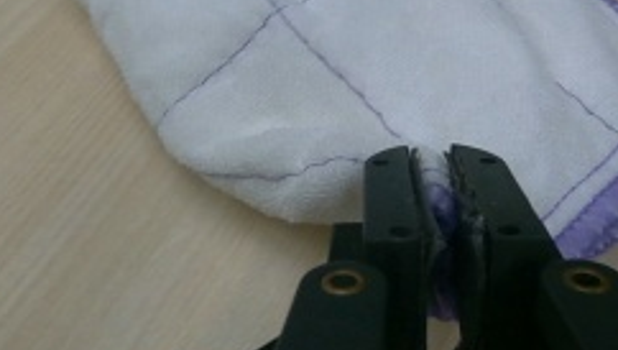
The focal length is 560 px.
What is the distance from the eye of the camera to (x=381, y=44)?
0.412 ft

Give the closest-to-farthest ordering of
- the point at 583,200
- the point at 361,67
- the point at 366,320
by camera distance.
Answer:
the point at 366,320, the point at 583,200, the point at 361,67

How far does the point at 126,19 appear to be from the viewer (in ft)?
0.47

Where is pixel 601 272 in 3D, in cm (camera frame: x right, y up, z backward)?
(3.6, -1.2, -6.5)

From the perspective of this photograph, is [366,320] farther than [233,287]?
No

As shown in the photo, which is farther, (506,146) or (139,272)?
(139,272)

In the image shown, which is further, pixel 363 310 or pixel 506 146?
pixel 506 146

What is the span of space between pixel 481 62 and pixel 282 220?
5.6 centimetres

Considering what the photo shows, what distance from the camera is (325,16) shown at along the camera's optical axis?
0.13 m

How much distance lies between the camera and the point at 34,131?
0.495 feet

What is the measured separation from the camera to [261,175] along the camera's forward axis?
110 millimetres

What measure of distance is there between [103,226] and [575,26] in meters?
0.12

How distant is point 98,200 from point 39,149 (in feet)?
0.07

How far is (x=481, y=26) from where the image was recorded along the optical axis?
0.12m

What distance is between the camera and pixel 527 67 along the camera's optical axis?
117 millimetres

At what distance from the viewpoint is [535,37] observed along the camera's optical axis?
0.13m

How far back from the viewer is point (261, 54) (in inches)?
4.97

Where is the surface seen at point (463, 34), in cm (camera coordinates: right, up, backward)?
(3.6, 3.3, -12.4)

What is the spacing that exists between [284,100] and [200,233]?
0.126ft

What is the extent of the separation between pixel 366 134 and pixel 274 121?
1.9 centimetres

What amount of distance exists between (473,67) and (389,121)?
24mm

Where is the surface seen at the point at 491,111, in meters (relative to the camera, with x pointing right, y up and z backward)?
(0.038, 0.013, -0.110)

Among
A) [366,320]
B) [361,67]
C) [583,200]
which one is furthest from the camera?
[361,67]
